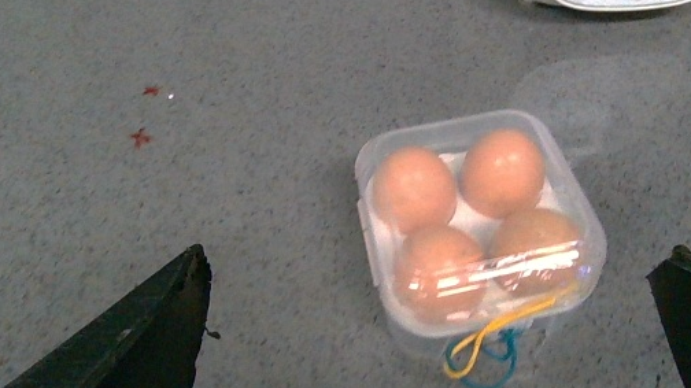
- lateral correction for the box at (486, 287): Right
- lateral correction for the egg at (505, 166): Right
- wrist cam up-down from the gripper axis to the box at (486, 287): Down: 91 mm
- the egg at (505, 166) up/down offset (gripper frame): Down: 68 mm
